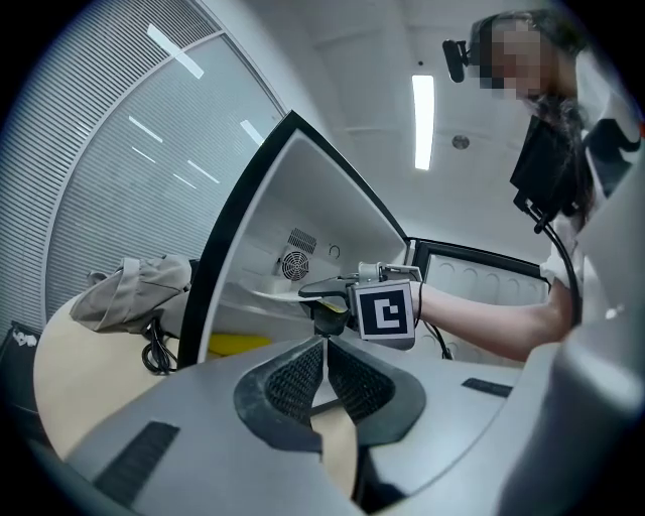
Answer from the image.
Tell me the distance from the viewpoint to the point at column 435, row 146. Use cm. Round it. 163 cm
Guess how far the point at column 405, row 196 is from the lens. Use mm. 2689 mm
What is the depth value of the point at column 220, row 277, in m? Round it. 0.13 m
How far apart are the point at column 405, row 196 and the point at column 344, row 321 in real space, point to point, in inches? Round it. 128 in
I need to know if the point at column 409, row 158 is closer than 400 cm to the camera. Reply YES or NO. YES
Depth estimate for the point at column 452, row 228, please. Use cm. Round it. 209 cm
